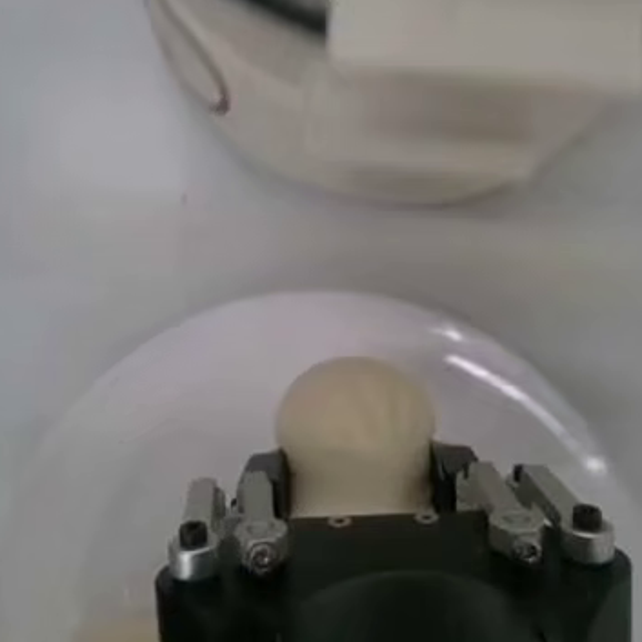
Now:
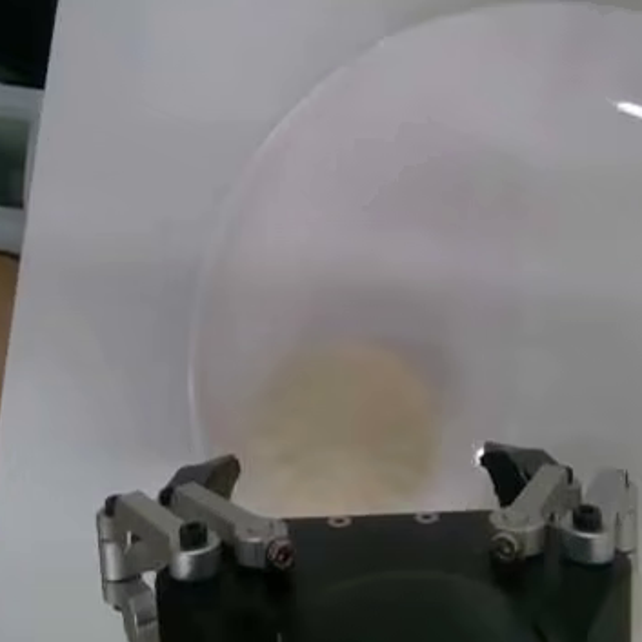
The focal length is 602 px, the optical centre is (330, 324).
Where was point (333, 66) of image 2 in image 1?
[132, 332]
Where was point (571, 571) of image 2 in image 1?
on the gripper
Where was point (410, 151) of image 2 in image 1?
[196, 417]
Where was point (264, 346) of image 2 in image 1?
[53, 615]
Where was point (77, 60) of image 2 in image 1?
out of view
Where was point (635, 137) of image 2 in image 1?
hidden
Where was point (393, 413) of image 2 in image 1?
out of view
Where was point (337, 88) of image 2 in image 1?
[123, 366]
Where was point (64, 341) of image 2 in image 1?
out of view
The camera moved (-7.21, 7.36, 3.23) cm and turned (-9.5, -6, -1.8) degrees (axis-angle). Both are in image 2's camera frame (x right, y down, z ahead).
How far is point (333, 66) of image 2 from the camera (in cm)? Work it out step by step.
In image 1: (132, 332)
Lens distortion: small
Corrected for the turn = (132, 332) rotated by (9.5, 6, 1.8) degrees = (199, 227)
Parallax in y = 227 - 66 = 161 px
Pixels from centre = 227 - 324 = -97 px
Depth = (focal length * move down - pixels from centre * move ahead) / parallax = (602 * 7.36 - (-97) * 3.23) / 161 = (4430.72 - (-313.31)) / 161 = 4744.03 / 161 = 29.5 cm
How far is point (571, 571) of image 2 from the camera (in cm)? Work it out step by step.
In image 1: it moves with the camera, so can't triangulate
Depth by eye: about 14.3 cm
